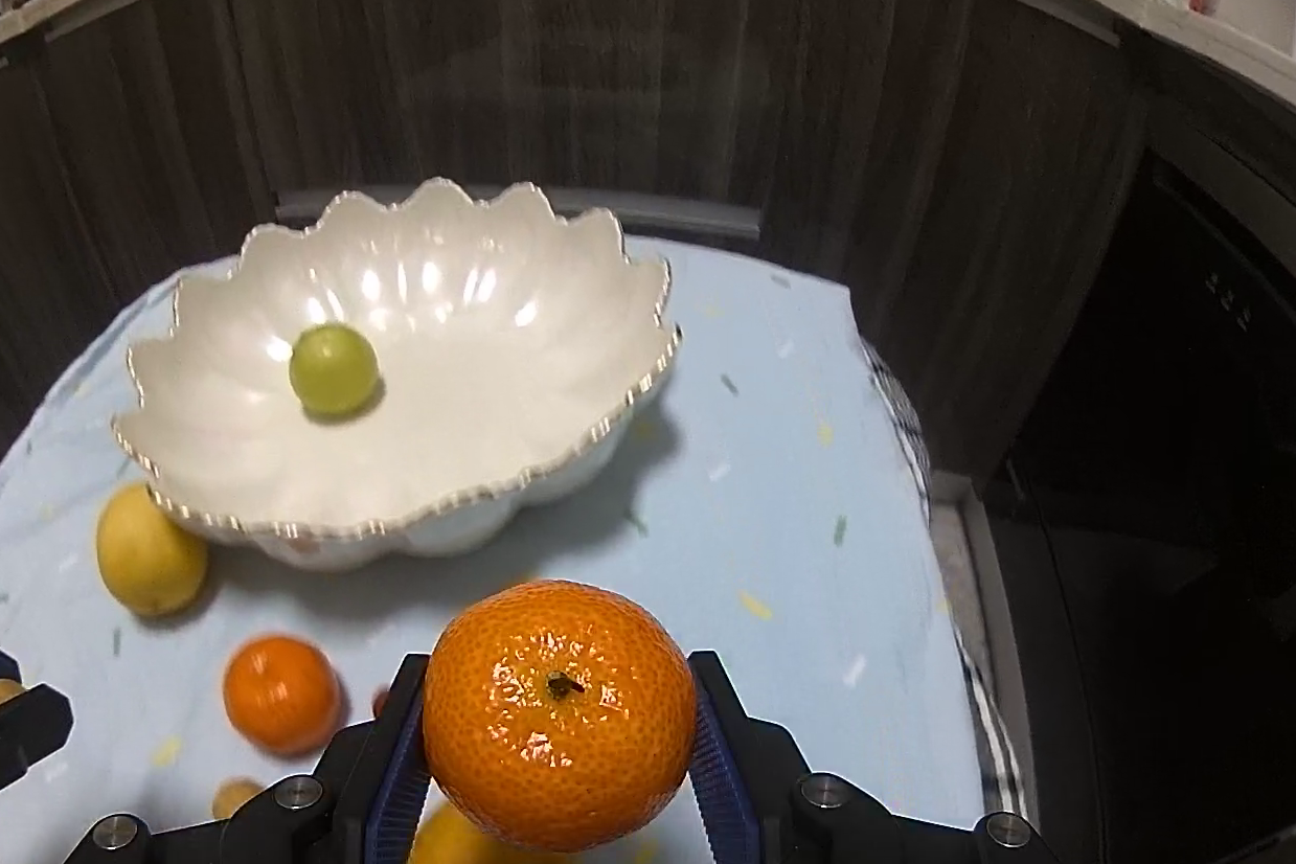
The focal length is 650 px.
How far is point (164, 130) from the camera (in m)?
0.614
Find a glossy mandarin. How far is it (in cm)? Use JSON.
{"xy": [560, 712], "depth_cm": 8.9}
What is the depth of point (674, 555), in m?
0.276
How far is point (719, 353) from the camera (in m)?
0.369
